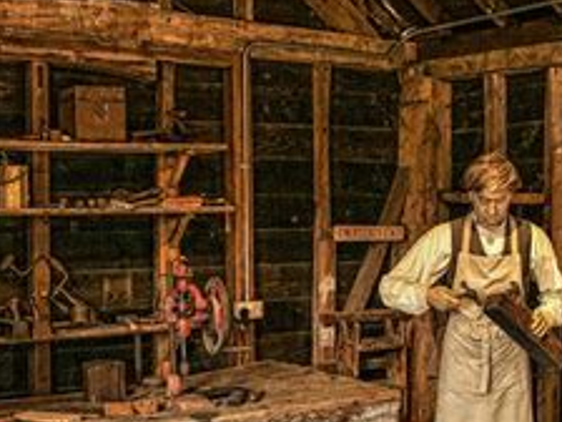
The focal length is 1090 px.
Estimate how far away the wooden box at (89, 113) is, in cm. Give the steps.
Edges: (61, 113), (126, 113)
Actual size ≈ 31.0 cm
Size in the image = 126 - 61 = 65 px
Depth = focal length × actual size / size in the image = 1090 × 31.0 / 65 = 519.8 cm
